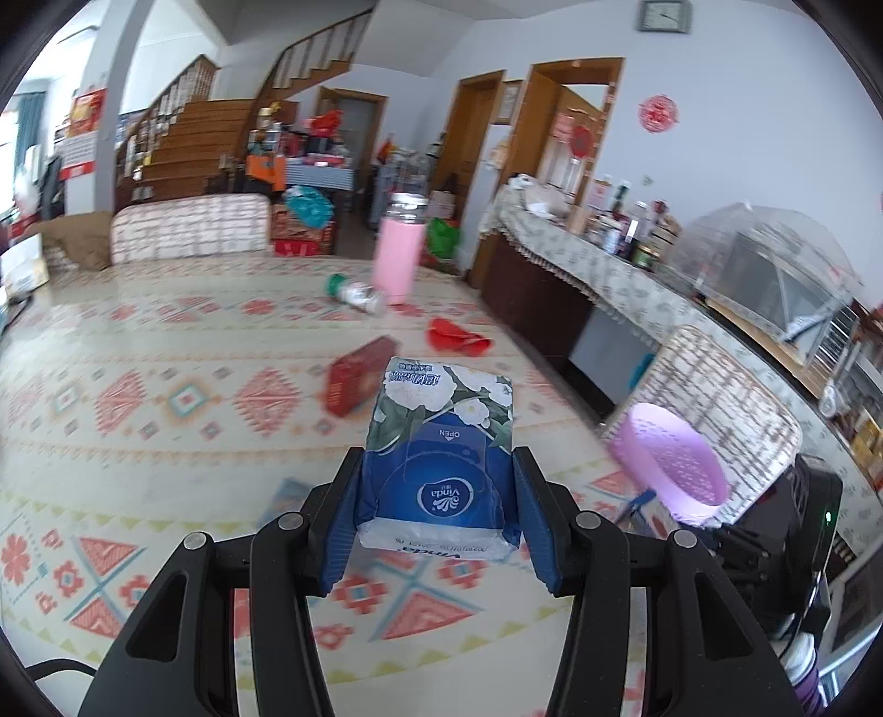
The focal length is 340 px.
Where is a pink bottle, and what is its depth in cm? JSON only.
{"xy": [403, 228], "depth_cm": 49.0}
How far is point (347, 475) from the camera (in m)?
0.097
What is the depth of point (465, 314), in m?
0.605
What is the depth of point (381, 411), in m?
0.117
